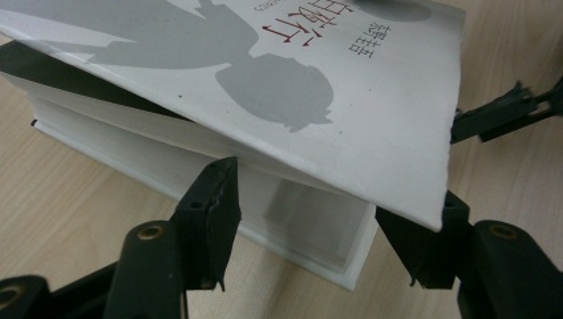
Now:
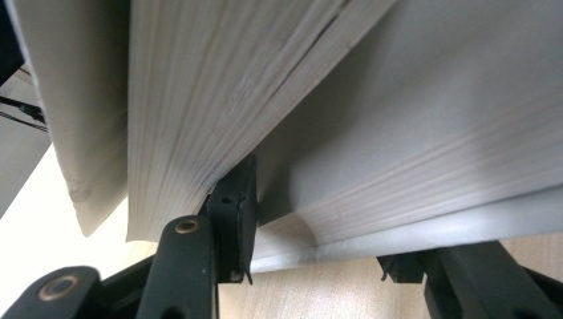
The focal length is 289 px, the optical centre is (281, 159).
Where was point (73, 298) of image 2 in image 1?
on the gripper
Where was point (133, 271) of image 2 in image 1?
on the gripper
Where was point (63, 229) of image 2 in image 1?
out of view
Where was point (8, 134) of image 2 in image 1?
out of view
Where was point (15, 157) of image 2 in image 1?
out of view
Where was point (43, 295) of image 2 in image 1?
out of view
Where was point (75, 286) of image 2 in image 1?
on the gripper
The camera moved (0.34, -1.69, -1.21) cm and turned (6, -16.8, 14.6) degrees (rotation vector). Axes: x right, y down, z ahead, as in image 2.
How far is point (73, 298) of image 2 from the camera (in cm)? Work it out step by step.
In image 1: it moves with the camera, so can't triangulate
Depth ≈ 5.2 cm
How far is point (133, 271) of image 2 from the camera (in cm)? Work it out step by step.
In image 1: it moves with the camera, so can't triangulate
Depth ≈ 6.3 cm
